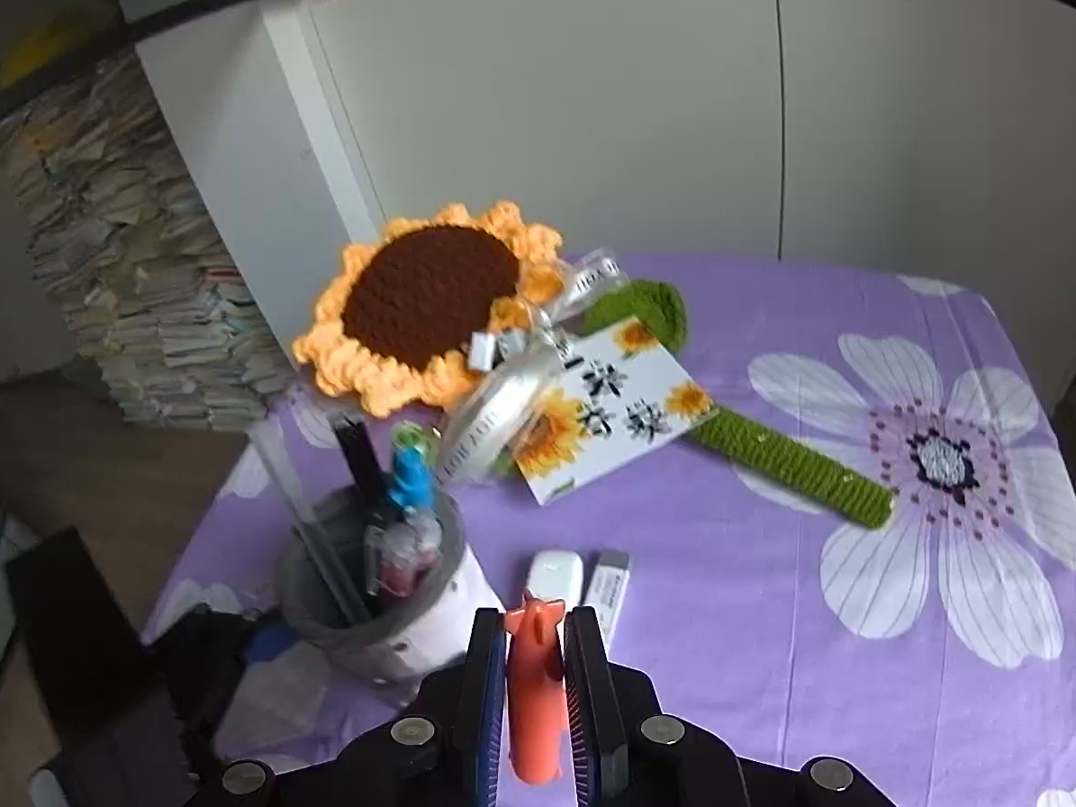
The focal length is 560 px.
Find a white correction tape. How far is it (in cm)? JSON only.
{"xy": [557, 576], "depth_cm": 25.3}
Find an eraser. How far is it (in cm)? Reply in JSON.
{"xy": [610, 585], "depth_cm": 25.4}
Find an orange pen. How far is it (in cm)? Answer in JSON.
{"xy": [535, 702], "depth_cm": 12.3}
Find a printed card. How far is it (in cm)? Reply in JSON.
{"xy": [610, 414], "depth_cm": 29.6}
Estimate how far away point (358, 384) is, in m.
0.34
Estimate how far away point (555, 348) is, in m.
0.30
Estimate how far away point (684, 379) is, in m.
0.30
